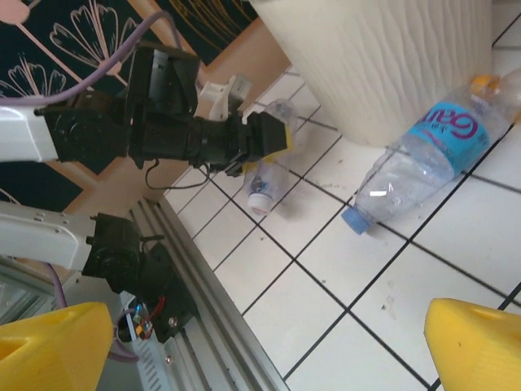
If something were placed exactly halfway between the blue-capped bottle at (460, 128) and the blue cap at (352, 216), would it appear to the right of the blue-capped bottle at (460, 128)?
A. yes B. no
B. no
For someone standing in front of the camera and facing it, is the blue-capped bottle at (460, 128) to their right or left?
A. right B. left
B. left
